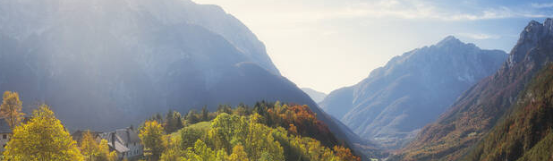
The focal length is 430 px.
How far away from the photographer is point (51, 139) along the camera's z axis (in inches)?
1494

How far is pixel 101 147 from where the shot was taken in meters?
71.2

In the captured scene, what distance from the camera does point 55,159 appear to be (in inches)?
1502

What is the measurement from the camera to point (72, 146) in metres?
40.0

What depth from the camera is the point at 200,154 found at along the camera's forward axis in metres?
47.6

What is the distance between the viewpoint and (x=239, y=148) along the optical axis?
191ft

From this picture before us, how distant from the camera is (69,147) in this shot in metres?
39.3

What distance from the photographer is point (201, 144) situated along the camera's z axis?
2077 inches

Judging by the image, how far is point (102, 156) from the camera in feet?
222
